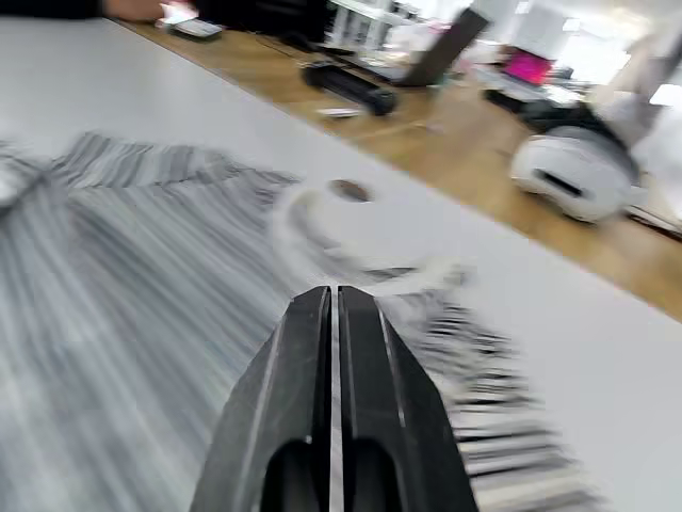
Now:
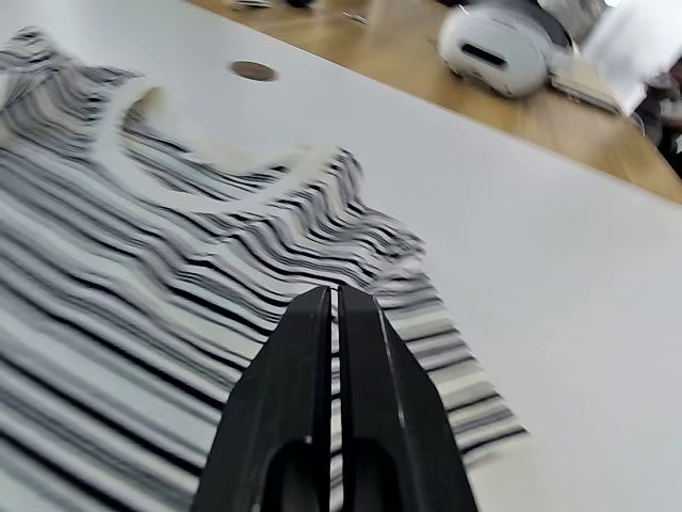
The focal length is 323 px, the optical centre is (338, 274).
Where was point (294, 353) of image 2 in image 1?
on the gripper
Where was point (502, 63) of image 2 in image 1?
[577, 192]
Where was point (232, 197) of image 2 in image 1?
hidden
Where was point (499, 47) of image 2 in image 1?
[574, 178]
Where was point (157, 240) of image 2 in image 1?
hidden
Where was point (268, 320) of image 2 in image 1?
hidden
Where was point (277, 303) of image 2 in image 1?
hidden
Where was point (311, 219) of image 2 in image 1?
hidden
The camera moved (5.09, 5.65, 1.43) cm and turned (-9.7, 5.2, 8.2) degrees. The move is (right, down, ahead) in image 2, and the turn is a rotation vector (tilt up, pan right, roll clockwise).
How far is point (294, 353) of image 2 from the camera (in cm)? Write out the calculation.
In image 1: it moves with the camera, so can't triangulate
Depth ≈ 7.0 cm
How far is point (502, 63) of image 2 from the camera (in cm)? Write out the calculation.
In image 1: (577, 192)
Lens distortion: small
Without the rotation = (577, 192) rotated by (9.7, -5.2, -8.2) degrees = (531, 105)
Shift in y = 105 - 63 = 42 px
Pixels from centre = 105 - 274 = -169 px
Depth = (focal length × move down - pixels from centre × move ahead) / shift = (323 × 5.65 - (-169) × 1.43) / 42 = (1824.95 - (-241.67)) / 42 = 2066.62 / 42 = 49.2 cm
